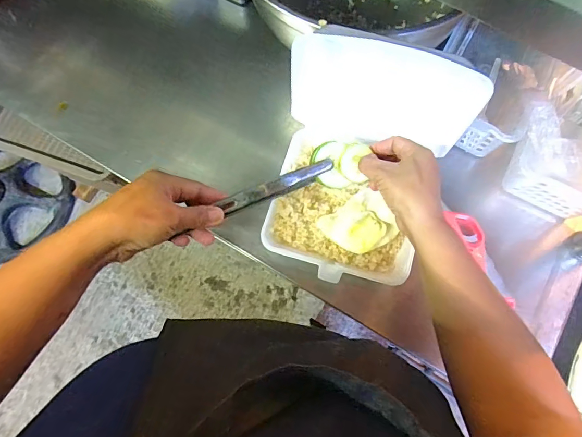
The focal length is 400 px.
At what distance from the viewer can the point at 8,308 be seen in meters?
0.32

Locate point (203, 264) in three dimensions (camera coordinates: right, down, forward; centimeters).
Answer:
(-26.2, 14.0, 128.4)

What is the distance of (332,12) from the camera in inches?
22.74

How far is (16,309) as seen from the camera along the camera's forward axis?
32.6 cm

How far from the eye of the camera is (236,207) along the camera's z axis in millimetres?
443

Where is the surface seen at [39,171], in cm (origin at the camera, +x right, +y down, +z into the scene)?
(-77.8, -14.9, 136.8)

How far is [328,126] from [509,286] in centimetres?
37.9

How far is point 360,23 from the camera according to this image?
22.56 inches

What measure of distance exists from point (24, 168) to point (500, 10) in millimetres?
1387

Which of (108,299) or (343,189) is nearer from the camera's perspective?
(343,189)

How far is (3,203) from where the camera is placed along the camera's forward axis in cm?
132.4

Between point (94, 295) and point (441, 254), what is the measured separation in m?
1.20

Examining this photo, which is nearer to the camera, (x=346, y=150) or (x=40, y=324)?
(x=40, y=324)

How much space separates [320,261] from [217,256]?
2.800 feet

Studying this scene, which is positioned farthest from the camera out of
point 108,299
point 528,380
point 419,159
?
point 108,299

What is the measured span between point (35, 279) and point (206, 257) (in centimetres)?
95.7

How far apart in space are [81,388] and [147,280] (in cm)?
106.2

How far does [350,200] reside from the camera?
0.48 metres

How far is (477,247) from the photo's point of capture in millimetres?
471

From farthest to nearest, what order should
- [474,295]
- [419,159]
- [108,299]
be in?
[108,299] → [419,159] → [474,295]

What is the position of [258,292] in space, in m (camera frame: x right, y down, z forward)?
(-0.092, 0.226, 1.251)

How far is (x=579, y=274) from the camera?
1.577 ft

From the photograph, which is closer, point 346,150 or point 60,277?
point 60,277
